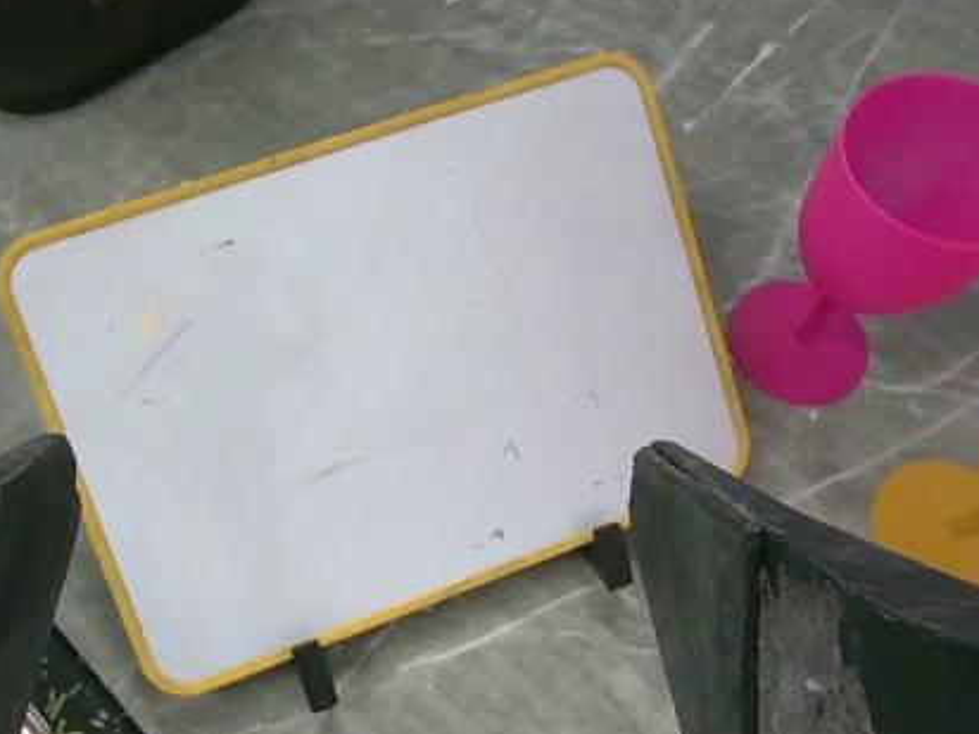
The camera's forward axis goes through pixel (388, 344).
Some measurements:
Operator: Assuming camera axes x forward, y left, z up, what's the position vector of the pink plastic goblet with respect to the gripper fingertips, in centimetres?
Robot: 25.0, -24.0, 9.0
